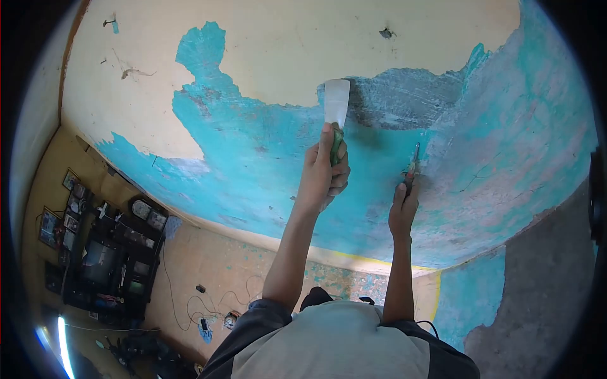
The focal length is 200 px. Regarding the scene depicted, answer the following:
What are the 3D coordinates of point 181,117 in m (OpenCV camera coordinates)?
(-0.336, -0.210, 0.412)

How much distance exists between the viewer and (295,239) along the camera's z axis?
32.6cm

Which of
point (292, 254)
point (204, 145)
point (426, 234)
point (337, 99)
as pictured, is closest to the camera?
point (337, 99)

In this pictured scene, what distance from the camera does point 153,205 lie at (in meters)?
2.293

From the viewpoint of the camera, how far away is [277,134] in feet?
1.328

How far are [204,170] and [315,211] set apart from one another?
57.2 cm

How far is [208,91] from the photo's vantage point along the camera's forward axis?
31.8cm

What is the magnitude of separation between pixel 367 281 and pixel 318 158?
196.7 centimetres

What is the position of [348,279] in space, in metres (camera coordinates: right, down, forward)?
(0.438, 0.897, 1.910)

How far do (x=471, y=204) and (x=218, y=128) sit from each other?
2.310ft

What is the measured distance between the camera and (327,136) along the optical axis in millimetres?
276

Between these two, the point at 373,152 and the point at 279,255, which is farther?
the point at 373,152

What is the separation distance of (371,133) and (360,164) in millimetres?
104

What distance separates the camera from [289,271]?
1.121ft

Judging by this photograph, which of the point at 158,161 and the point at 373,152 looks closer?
the point at 373,152

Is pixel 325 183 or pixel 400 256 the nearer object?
pixel 325 183

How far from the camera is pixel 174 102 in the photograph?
1.189 ft

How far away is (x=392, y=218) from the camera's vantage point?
0.416 meters

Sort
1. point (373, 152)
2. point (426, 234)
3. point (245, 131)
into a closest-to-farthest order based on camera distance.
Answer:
point (373, 152) < point (245, 131) < point (426, 234)

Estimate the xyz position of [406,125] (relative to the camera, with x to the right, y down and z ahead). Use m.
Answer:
(0.170, -0.120, 0.287)

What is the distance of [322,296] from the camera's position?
2.931 ft

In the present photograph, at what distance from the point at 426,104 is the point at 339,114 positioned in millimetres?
143

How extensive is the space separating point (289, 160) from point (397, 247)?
1.130 feet
